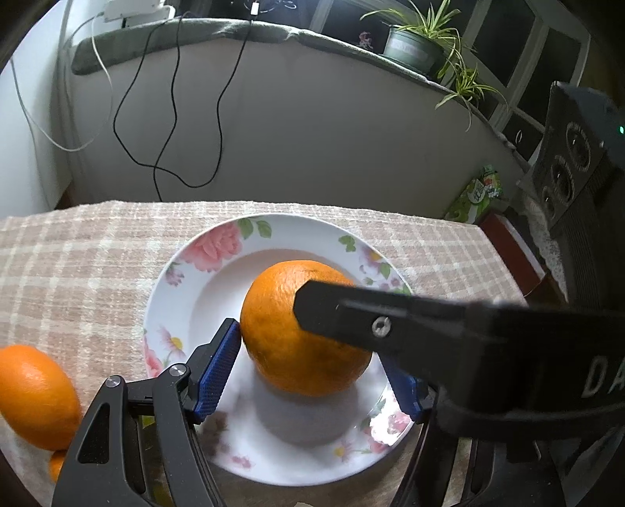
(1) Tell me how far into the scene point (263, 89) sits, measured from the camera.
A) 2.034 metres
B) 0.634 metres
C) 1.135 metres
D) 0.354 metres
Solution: D
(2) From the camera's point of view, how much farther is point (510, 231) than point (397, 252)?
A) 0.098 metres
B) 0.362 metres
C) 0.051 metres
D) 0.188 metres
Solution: B
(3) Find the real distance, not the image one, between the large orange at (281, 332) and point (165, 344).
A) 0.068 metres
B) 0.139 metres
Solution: A
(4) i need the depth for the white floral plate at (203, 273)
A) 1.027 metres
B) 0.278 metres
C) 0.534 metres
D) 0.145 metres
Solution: D
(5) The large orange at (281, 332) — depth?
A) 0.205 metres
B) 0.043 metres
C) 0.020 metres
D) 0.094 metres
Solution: D
